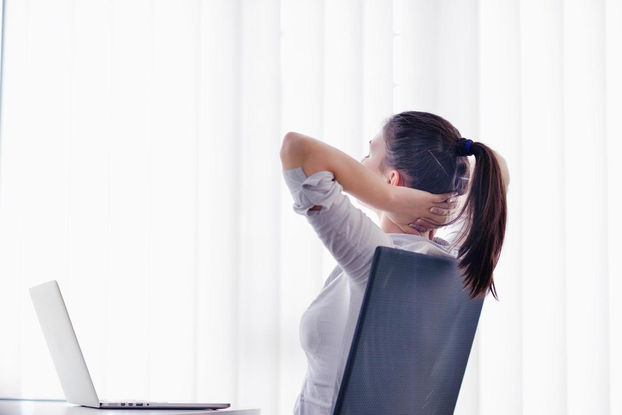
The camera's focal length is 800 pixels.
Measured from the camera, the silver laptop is 1.46 meters away.
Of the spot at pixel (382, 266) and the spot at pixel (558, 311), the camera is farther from the spot at pixel (558, 311).
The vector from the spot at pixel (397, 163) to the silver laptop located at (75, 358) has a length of 0.70 meters.
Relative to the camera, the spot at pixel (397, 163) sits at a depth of 1.54 meters.
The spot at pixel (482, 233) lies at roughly 1.29 meters from the camera.
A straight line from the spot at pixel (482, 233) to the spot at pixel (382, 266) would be 0.22 meters long.
